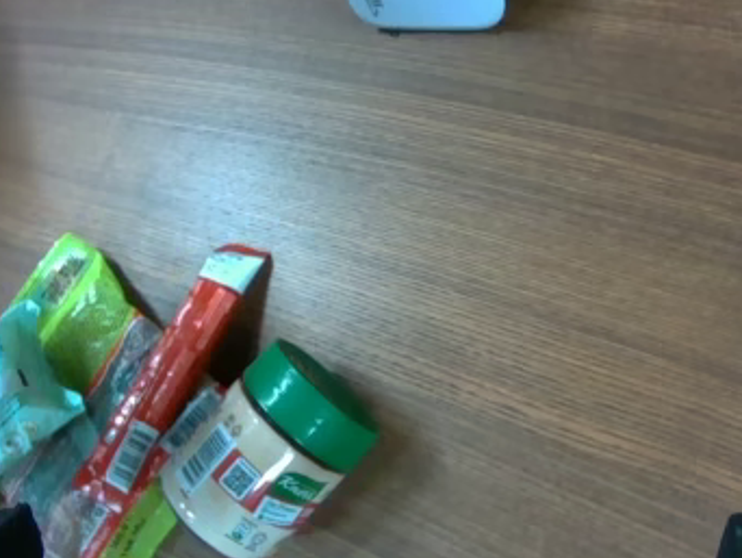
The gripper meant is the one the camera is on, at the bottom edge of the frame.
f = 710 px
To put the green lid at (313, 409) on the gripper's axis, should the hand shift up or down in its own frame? down
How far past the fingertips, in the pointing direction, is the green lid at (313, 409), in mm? 177
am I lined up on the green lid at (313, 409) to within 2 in No.
